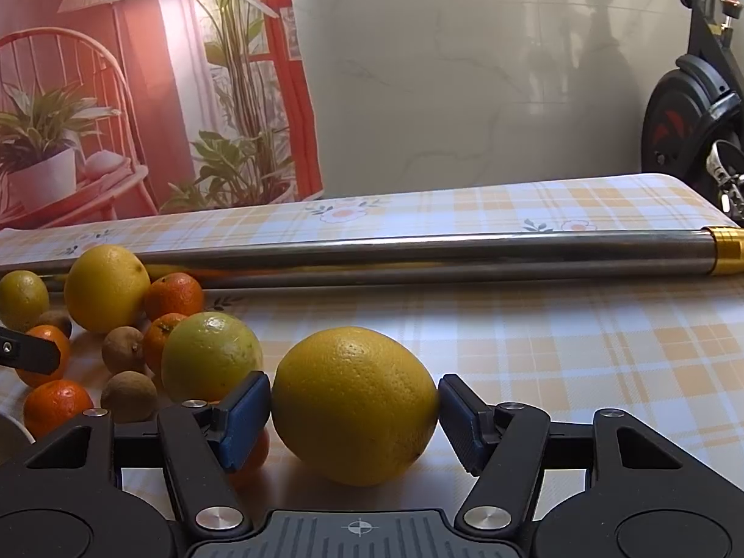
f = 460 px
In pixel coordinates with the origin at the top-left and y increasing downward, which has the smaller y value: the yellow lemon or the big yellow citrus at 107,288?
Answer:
The big yellow citrus
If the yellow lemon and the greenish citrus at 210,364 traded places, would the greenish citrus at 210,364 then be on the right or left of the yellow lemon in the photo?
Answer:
Right
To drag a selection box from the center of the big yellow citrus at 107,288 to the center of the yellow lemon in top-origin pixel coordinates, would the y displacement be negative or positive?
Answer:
Positive
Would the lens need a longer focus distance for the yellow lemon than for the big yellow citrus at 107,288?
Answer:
No
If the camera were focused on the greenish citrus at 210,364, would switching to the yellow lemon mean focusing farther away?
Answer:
No
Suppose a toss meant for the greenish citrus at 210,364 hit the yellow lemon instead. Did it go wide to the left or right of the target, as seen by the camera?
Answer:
Right
